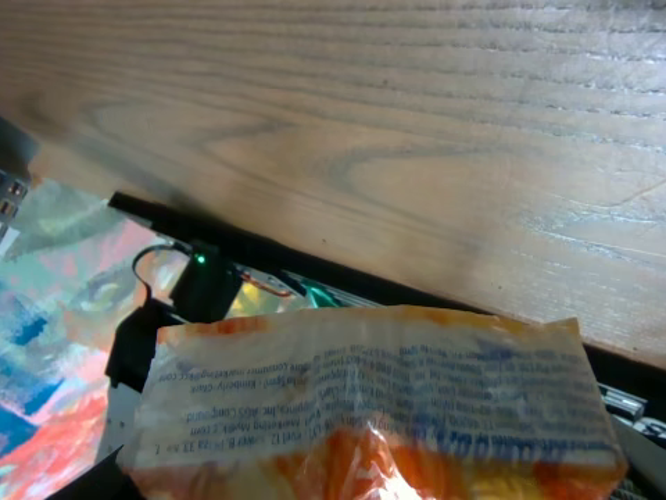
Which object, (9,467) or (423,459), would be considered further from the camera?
(9,467)

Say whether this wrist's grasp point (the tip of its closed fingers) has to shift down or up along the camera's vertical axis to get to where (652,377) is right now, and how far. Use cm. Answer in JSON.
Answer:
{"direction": "down", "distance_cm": 4.4}

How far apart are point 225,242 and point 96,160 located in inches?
5.75

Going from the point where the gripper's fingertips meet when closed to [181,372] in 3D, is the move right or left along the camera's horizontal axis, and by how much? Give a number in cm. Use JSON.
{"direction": "left", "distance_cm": 3.0}

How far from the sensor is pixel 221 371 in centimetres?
7.3

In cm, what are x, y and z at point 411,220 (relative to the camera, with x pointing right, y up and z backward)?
(3.9, 1.5, -21.8)

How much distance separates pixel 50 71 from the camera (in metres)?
0.26

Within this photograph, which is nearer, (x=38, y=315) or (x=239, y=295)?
(x=239, y=295)

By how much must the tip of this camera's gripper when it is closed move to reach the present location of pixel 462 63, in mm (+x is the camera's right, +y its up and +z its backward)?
(26, 81, -14)

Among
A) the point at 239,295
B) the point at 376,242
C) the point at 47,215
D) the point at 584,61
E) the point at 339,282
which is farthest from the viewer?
the point at 47,215

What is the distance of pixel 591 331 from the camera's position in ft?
0.80

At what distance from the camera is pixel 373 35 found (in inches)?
4.52

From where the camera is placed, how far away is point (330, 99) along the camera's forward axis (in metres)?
0.15

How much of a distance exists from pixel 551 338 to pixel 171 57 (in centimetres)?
17.2

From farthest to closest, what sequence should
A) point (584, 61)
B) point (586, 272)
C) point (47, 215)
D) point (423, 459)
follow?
1. point (47, 215)
2. point (586, 272)
3. point (584, 61)
4. point (423, 459)

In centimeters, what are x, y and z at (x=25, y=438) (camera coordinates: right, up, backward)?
(-62.4, -38.3, -95.3)

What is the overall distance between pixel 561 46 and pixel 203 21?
0.11 m

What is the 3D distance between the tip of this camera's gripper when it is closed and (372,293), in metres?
0.27

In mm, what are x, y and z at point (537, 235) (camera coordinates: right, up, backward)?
(81, 6, -173)

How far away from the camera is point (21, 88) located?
32.6 centimetres

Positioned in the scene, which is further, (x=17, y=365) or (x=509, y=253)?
(x=17, y=365)

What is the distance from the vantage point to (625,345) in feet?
0.79

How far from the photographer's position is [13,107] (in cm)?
39.7

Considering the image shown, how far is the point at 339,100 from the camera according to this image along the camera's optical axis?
151mm

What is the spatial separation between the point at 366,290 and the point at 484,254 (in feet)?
0.53

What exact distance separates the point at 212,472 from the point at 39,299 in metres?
1.01

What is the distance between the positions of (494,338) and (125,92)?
0.764ft
